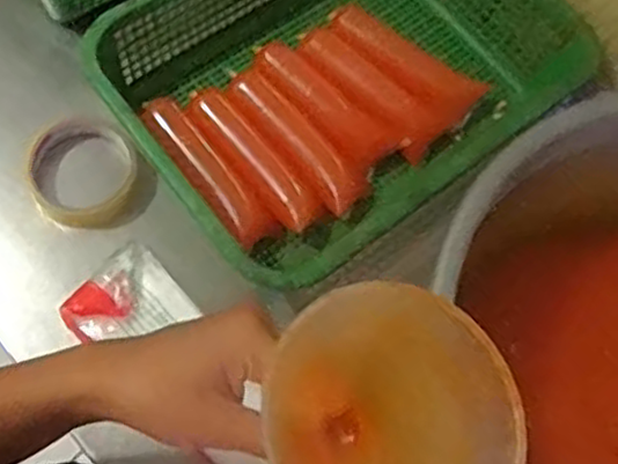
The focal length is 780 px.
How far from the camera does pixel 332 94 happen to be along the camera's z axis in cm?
62.5

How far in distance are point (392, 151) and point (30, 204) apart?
292mm

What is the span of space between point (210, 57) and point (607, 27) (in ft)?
1.06

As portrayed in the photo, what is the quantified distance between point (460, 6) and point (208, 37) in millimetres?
226

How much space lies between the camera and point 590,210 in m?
0.61

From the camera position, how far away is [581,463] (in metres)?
0.61

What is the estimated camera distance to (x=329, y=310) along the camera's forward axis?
0.31 meters

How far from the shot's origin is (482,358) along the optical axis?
0.30 metres

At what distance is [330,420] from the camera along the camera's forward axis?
0.31 metres

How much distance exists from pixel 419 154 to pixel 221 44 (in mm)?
198

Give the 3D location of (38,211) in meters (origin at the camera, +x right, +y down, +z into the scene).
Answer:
(-0.209, -0.016, 0.583)

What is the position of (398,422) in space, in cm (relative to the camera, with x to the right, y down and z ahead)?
(3.3, 7.2, 30.6)

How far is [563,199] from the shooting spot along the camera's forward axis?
0.61 m

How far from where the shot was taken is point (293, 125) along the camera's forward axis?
0.61 meters

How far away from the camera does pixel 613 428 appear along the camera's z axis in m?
0.61

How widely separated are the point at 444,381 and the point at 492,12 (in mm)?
464

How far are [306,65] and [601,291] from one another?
28.5 centimetres

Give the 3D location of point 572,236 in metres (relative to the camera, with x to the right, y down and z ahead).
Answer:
(0.199, 0.002, 0.621)
